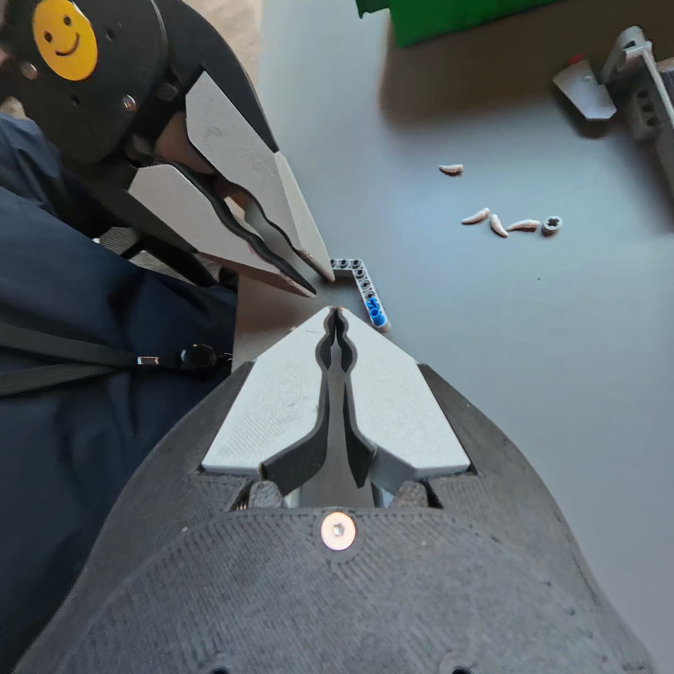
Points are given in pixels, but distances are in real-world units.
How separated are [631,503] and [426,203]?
16.4cm

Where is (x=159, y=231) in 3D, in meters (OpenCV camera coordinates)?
(-0.089, -0.053, 0.142)

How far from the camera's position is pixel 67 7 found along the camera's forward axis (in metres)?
0.11

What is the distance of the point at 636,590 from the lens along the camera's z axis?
103mm

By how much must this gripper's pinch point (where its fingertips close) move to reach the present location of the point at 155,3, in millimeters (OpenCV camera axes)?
(-71, -116, -42)

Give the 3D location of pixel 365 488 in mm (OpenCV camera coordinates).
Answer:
(15, 77, 144)

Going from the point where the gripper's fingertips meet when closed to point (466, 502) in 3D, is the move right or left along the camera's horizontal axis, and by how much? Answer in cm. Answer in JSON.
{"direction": "right", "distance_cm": 2.7}

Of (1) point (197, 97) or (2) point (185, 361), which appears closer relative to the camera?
(1) point (197, 97)

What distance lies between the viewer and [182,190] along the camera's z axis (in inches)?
5.29

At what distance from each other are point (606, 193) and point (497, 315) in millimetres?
75

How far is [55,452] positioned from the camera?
196mm

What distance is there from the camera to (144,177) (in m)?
0.13

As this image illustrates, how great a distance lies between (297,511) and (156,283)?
0.32 meters

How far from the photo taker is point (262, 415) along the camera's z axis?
0.08 metres

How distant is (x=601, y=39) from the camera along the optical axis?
0.488 feet

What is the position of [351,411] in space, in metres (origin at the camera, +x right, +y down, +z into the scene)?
(0.004, 0.021, 0.079)

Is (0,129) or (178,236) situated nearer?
(178,236)

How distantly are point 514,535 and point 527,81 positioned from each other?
221 mm

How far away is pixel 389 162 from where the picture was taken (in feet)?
0.59

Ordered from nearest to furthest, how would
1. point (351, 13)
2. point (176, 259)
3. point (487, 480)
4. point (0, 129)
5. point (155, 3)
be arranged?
point (487, 480)
point (155, 3)
point (351, 13)
point (0, 129)
point (176, 259)

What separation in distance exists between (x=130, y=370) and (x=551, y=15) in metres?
0.38

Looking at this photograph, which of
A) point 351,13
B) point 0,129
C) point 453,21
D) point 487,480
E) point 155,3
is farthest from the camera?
point 0,129

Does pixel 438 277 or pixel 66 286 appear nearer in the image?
pixel 438 277

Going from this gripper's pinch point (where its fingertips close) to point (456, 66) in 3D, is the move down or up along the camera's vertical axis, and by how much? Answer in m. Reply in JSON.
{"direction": "up", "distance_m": 0.155}

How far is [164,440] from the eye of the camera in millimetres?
69

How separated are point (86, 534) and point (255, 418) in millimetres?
231

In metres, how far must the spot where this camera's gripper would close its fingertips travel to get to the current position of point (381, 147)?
0.12
